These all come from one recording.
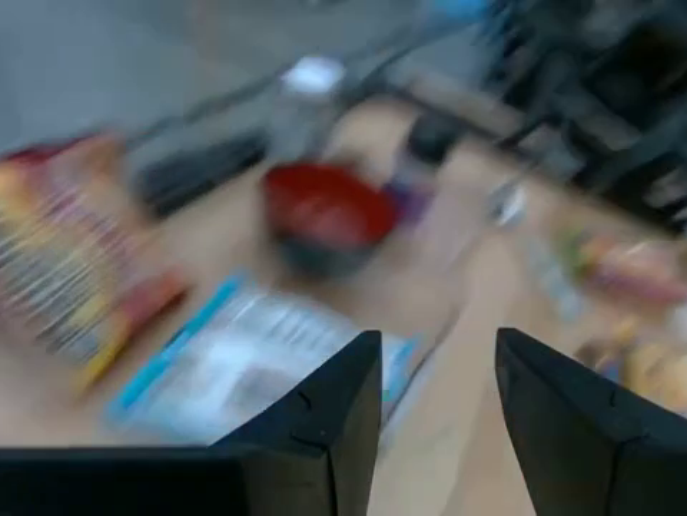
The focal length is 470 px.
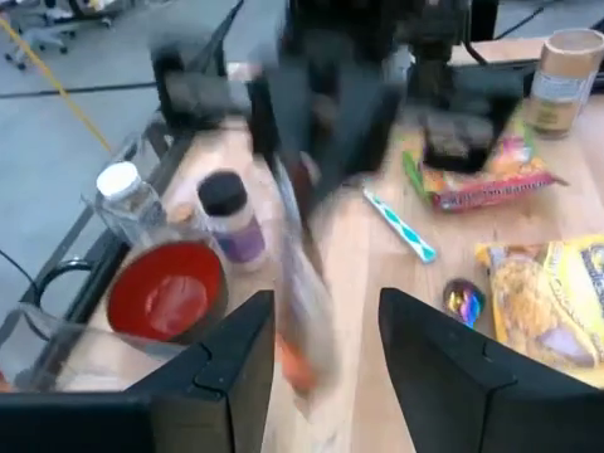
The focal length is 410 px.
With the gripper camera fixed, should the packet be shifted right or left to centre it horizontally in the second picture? left
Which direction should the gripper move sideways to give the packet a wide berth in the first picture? right
